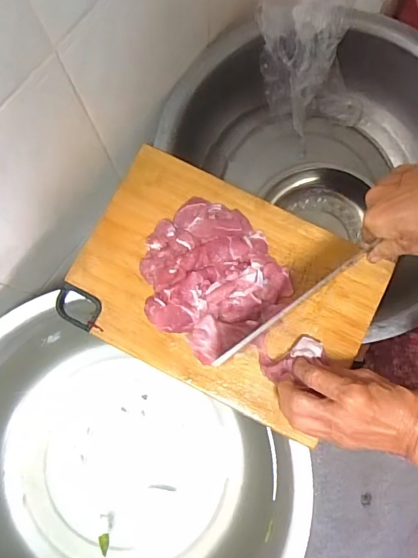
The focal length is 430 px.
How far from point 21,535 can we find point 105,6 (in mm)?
580

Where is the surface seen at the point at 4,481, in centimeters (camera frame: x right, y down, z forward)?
(-25.8, 25.6, 54.4)

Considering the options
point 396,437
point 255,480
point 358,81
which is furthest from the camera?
point 358,81

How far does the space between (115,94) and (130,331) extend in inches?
10.09

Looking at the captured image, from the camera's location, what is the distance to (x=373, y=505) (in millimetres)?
1055

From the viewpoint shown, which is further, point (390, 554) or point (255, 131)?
point (390, 554)

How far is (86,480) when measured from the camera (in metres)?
0.557

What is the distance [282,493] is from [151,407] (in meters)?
0.195

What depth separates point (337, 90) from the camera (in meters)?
0.626

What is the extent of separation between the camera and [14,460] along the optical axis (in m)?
0.551

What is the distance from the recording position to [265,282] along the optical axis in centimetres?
47.4

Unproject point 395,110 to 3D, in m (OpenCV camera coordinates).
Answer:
(0.267, -0.242, 0.619)

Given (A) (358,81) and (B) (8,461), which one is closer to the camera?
(B) (8,461)

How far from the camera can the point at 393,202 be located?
0.358m

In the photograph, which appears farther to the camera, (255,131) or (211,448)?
(255,131)

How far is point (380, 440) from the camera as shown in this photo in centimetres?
39.4

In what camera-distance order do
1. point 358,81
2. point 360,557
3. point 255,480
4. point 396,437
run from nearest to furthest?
point 396,437, point 255,480, point 358,81, point 360,557

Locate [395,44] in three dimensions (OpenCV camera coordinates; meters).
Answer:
(0.243, -0.305, 0.560)

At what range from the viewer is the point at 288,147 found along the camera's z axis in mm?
643

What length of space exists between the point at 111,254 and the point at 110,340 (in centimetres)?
9.7

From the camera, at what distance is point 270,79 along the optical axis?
0.614 meters

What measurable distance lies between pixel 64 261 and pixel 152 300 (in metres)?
0.191

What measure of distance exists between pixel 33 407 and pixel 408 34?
68.3 centimetres
